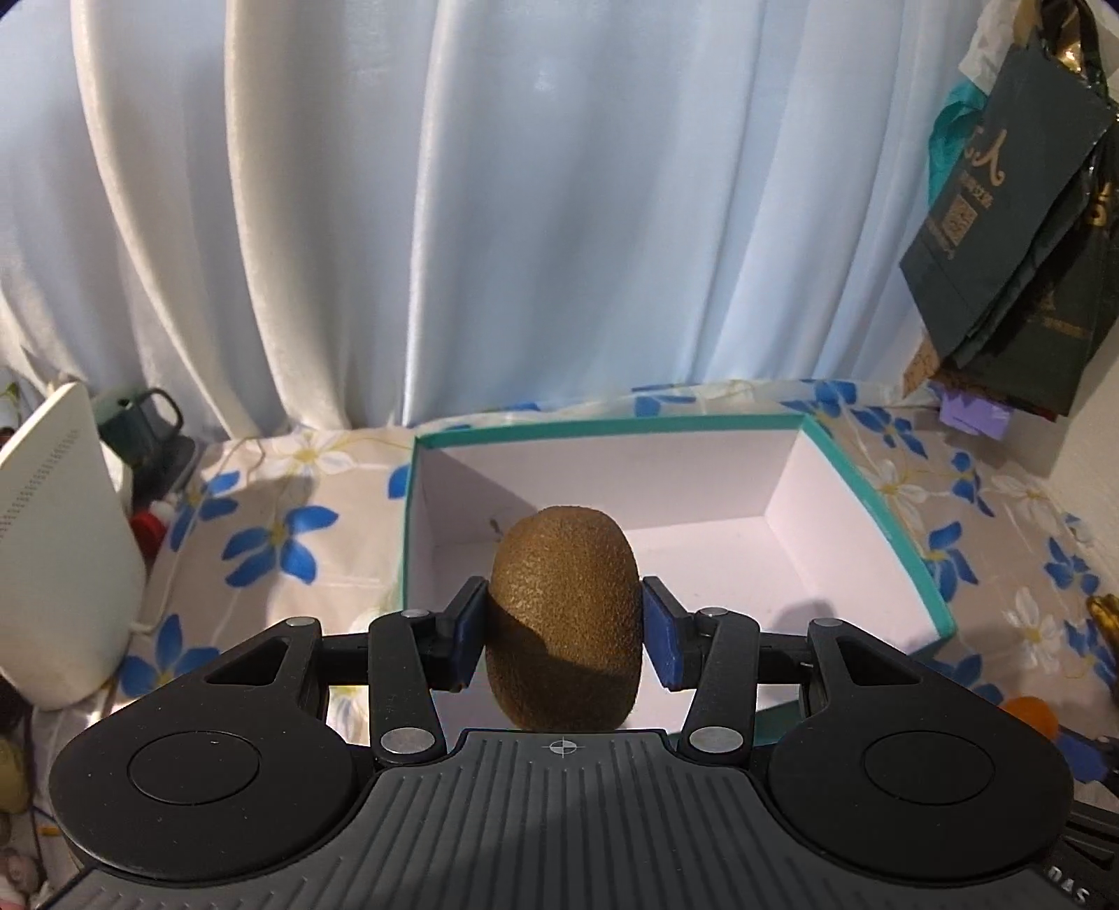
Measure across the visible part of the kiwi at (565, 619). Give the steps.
Real span ≈ 3.8 cm
Edges: (487, 617), (641, 621)
Apparent span = sqrt((641 - 487)^2 + (621 - 617)^2) = 154 px
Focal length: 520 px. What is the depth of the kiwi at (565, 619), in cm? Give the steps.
Distance from the camera = focal length * real span / apparent span = 520 * 3.8 / 154 = 12.8 cm
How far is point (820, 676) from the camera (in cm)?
7.4
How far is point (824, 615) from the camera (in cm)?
34.7
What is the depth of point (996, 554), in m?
0.40
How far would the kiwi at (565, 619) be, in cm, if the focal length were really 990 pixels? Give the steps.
Distance from the camera = focal length * real span / apparent span = 990 * 3.8 / 154 = 24.4 cm
